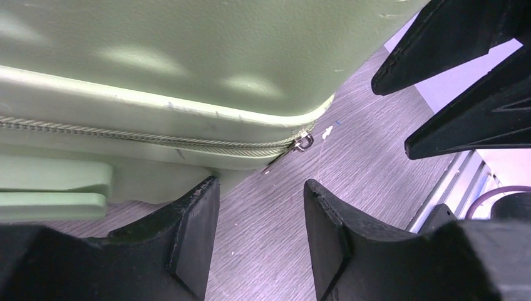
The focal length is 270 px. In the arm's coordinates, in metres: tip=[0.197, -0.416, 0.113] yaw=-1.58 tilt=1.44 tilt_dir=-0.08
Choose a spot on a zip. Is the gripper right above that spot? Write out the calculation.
Zip: pixel (238, 148)
Spot straight below the gripper: (207, 227)
Gap right in the image ≈ -0.028 m, ignoring height (the point only appears right of the landing spot because of the viewpoint)
Gap up in the image ≈ -0.004 m
Image right, in the arm's axes = (cos(yaw), sin(yaw)) = (cos(-1.58), sin(-1.58)) = (-0.009, -1.000)
Image up, in the arm's axes = (-sin(yaw), cos(yaw)) = (1.000, -0.009)
Move = gap right · image right + gap up · image up = -0.028 · (-0.009, -1.000) + (-0.004) · (1.000, -0.009) = (-0.004, 0.028) m
New position = tip + move = (0.197, -0.416) + (-0.004, 0.028) = (0.193, -0.388) m
Length of the move = √((-0.004)² + 0.028²) = 0.028 m
Lined up (within 0.02 m)? 0.028 ≥ 0.02, so no
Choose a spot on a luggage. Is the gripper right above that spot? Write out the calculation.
Luggage: pixel (163, 93)
Spot straight below the gripper: (207, 227)
Gap right in the image ≈ -0.061 m
Gap up in the image ≈ -0.005 m, ignoring height (the point only appears above the landing spot because of the viewpoint)
Image right, in the arm's axes = (cos(yaw), sin(yaw)) = (cos(-1.58), sin(-1.58)) = (-0.009, -1.000)
Image up, in the arm's axes = (-sin(yaw), cos(yaw)) = (1.000, -0.009)
Move = gap right · image right + gap up · image up = -0.061 · (-0.009, -1.000) + (-0.005) · (1.000, -0.009) = (-0.004, 0.061) m
New position = tip + move = (0.197, -0.416) + (-0.004, 0.061) = (0.193, -0.355) m
Length of the move = √((-0.004)² + 0.061²) = 0.061 m
Lined up (within 0.02 m)? 0.061 ≥ 0.02, so no
